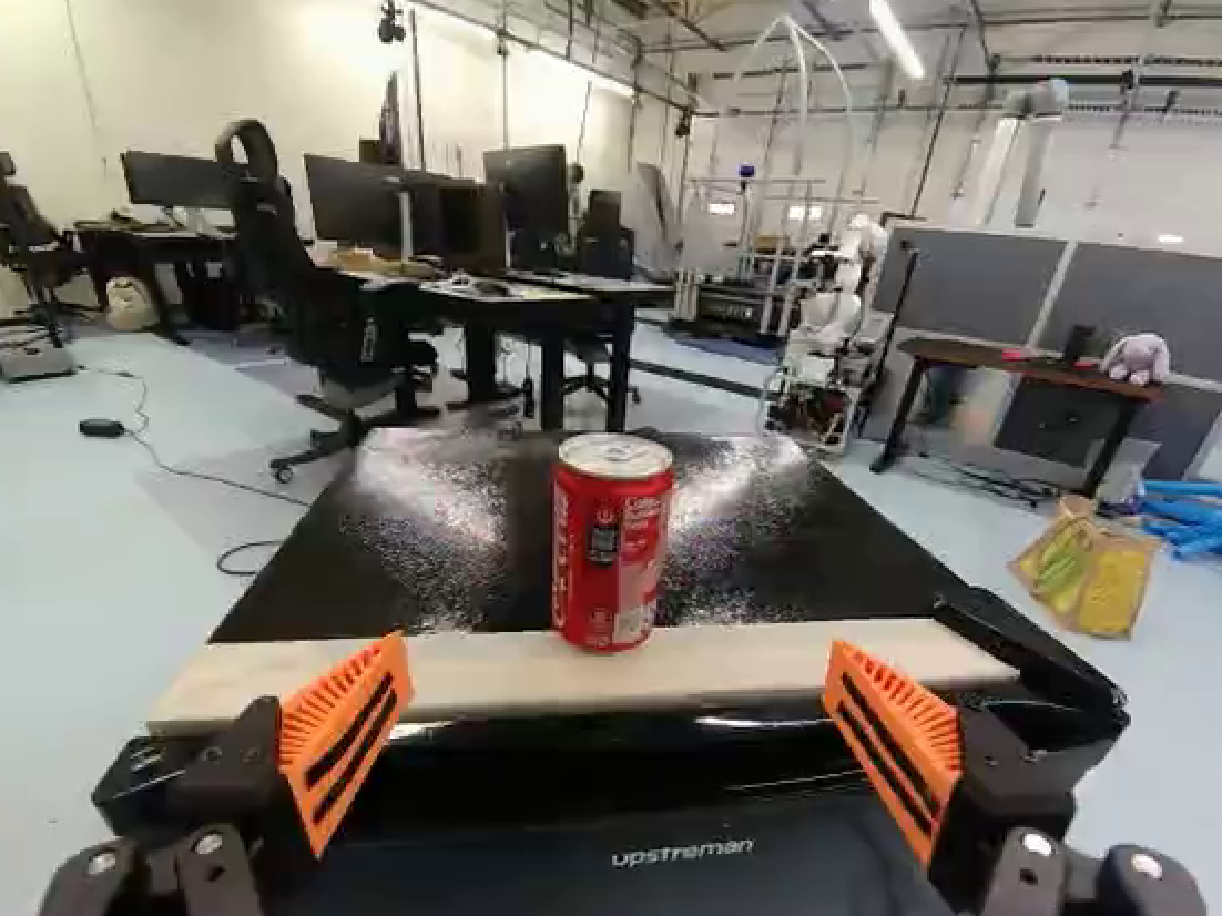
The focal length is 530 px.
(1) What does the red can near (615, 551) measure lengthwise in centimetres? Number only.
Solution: 11.3
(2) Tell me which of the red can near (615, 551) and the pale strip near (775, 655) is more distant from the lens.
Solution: pale strip
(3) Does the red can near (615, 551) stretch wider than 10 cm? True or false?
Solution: False.
